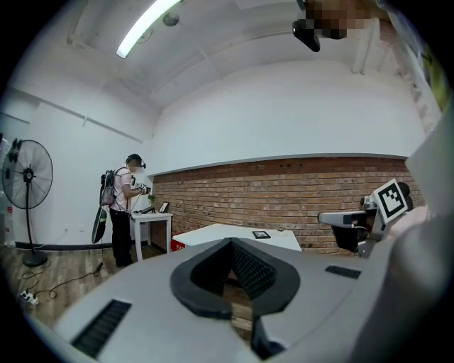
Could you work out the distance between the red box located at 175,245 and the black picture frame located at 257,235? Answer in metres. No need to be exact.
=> Roughly 1.05 meters
